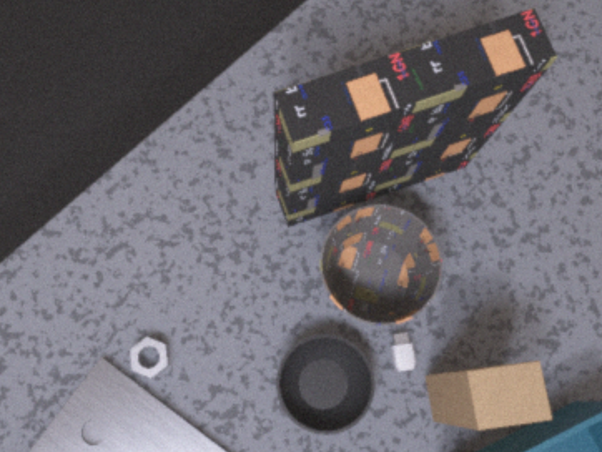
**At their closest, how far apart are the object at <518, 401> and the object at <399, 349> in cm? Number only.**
1.3

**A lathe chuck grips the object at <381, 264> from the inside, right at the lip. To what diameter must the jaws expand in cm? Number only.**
9.9

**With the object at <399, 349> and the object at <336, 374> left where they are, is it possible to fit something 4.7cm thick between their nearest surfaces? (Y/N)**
N.

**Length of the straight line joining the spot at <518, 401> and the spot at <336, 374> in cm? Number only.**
18.7

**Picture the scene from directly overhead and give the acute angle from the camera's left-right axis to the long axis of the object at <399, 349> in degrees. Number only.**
82

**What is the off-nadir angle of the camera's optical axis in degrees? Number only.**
13

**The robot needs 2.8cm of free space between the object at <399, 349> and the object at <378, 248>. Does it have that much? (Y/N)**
N.

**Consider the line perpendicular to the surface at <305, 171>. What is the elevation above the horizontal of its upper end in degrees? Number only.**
0

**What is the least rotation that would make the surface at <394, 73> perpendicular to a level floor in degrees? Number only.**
90

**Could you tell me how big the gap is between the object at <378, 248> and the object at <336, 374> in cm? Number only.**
2.1

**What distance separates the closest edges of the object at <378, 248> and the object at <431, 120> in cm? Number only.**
2.0

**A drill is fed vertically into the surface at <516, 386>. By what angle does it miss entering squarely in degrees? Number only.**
0

